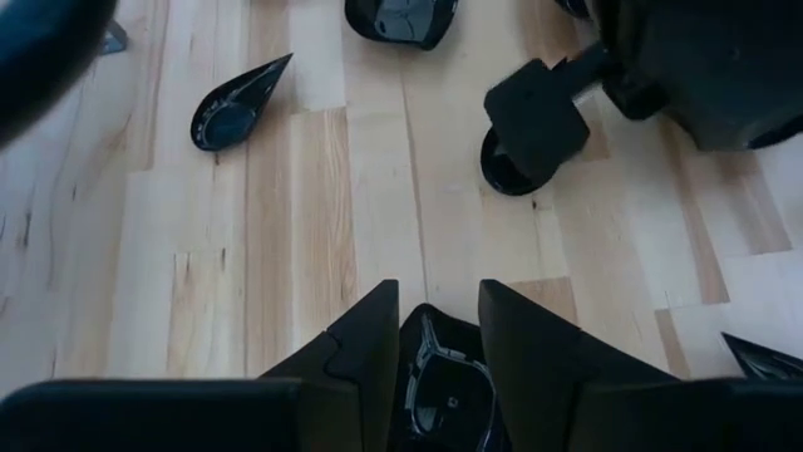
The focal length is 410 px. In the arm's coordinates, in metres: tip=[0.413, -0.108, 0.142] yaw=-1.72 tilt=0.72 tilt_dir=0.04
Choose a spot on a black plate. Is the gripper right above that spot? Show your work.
Black plate: at (438, 376)
Where the gripper would land: (461, 343)
Gap right in the picture ≈ -0.015 m
Gap up in the picture ≈ -0.017 m
Picture right, in the arm's axes = (cos(yaw), sin(yaw)) = (cos(-1.72), sin(-1.72)) = (-0.149, -0.989)
Picture up, in the arm's axes = (-sin(yaw), cos(yaw)) = (0.989, -0.149)
Move = gap right * picture right + gap up * picture up = -0.015 * (-0.149, -0.989) + (-0.017) * (0.989, -0.149) = (-0.015, 0.017) m
Target = tip + move = (0.413, -0.108) + (-0.015, 0.017) = (0.398, -0.091) m
Distance to move = sqrt((-0.015)^2 + 0.017^2) = 0.023 m
Lined up (within 0.02 m)? 0.023 >= 0.02, so no
